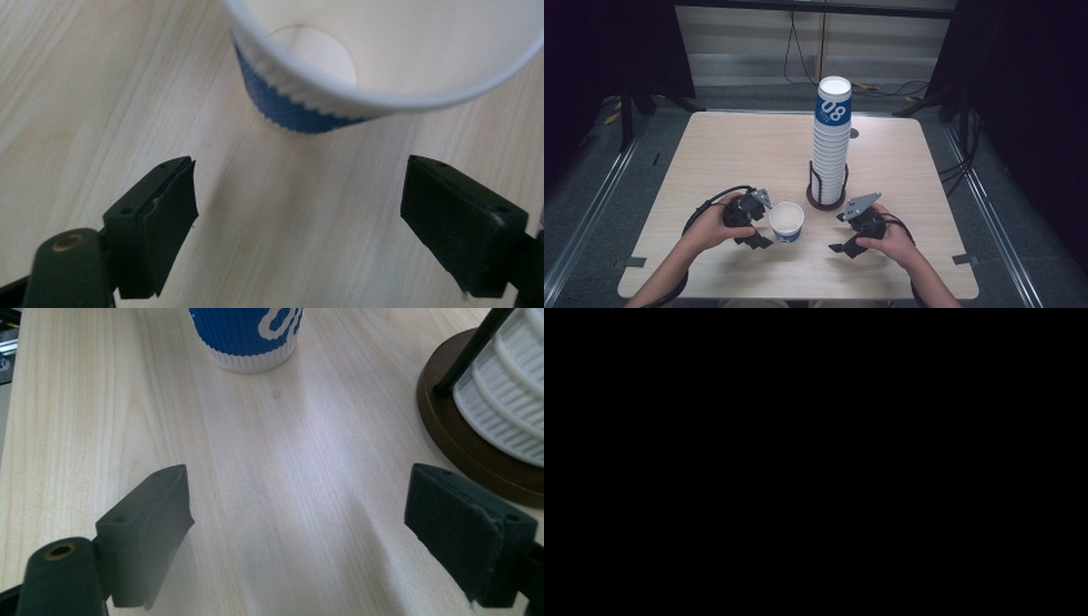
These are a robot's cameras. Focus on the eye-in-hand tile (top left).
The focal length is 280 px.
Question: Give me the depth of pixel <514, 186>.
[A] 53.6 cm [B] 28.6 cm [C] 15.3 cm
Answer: [C]

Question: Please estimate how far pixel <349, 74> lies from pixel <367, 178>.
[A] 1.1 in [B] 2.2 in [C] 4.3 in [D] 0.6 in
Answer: [B]

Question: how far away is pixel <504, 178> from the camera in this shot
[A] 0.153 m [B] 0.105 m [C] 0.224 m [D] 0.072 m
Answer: [A]

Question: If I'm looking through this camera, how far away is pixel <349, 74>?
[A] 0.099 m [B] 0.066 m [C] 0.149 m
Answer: [C]

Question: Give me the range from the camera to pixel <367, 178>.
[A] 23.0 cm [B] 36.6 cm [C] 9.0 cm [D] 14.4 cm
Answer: [D]

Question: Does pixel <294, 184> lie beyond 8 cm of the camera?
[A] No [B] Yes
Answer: [B]

